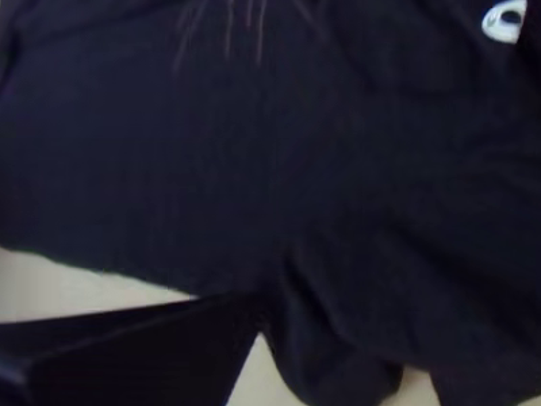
depth of the surface at (269, 236) (cm) ... 27.7
sensor-to-surface at (154, 146) distance (cm) ... 33.5
the surface at (341, 210) to the surface at (123, 12) straight line (cm) ... 26.9
distance from camera to the surface at (99, 221) (cm) ... 36.4
the surface at (483, 394) distance to camera (cm) ... 20.0
measured distance the surface at (540, 179) to the surface at (99, 221) (cm) ... 32.0
